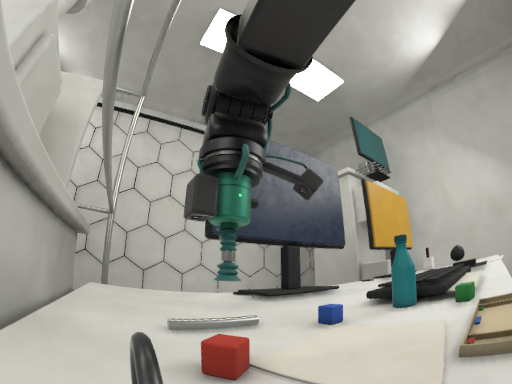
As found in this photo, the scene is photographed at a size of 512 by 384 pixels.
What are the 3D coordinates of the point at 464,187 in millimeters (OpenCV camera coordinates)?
(2608, -56, 2086)

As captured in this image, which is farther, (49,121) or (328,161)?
(328,161)

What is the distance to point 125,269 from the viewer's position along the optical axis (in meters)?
2.447

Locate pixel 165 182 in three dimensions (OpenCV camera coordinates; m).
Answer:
(-1.264, -0.133, 3.084)

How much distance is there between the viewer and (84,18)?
5.121 feet

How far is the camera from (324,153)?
4442 mm

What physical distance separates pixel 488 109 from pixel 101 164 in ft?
17.017

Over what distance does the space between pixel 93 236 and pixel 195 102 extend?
7.626 ft

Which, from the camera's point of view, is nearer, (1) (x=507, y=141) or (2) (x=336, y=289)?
(2) (x=336, y=289)

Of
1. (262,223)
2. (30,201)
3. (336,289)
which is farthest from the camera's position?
(336,289)

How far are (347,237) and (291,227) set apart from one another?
70.17 inches

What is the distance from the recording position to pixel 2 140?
244mm

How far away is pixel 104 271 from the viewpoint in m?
1.385

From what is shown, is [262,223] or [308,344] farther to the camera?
[262,223]

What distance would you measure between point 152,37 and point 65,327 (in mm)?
2826

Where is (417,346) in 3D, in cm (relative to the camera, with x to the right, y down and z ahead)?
(16.5, 15.8, 15.9)

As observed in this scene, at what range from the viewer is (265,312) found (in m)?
0.512

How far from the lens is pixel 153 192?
9.668 feet

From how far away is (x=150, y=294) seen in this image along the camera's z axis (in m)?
0.725

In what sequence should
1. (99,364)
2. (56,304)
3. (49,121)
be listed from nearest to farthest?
(99,364) → (56,304) → (49,121)

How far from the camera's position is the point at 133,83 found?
8.802ft

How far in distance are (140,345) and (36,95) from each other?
54.57 inches

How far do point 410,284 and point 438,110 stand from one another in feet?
11.161
